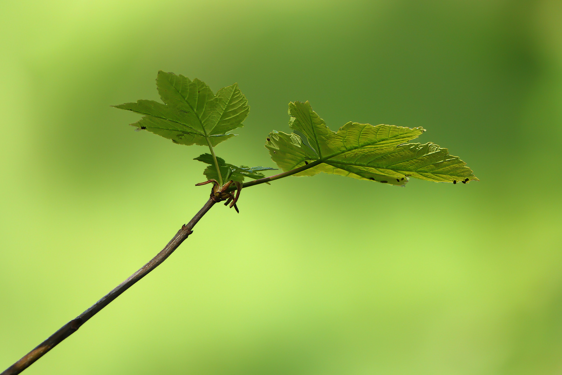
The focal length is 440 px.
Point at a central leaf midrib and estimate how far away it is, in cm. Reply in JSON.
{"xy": [383, 167], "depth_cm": 15.5}
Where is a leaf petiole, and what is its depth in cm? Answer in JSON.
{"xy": [280, 174], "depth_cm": 14.3}
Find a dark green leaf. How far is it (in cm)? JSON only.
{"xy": [191, 111], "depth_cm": 13.8}
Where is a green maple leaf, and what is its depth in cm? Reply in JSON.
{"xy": [361, 150], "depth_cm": 14.9}
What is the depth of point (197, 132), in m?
0.146
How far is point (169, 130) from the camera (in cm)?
14.6
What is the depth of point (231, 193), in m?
0.141
